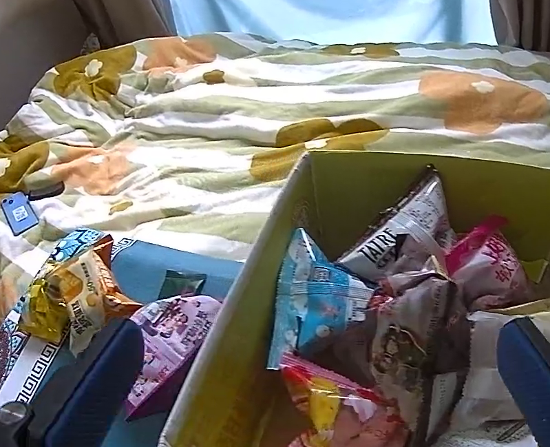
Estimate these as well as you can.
the yellow-green box at (x=233, y=304) depth ... 10.6 in
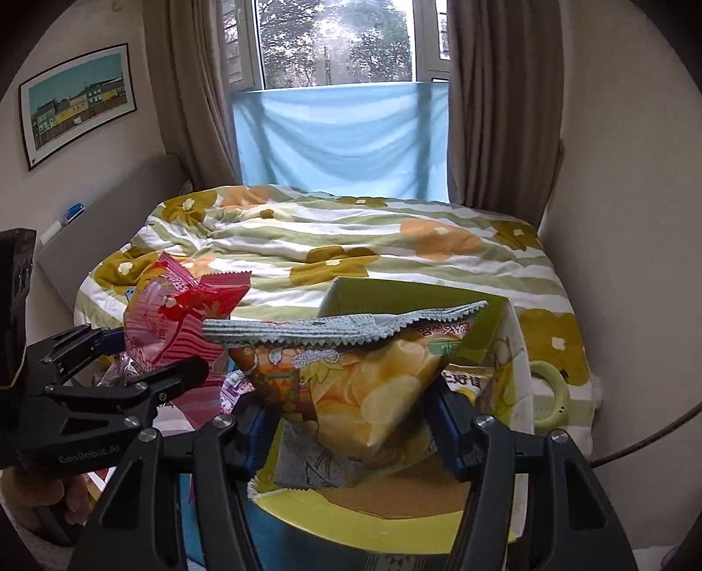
the spot at (x=256, y=325) depth ... 3.4 in
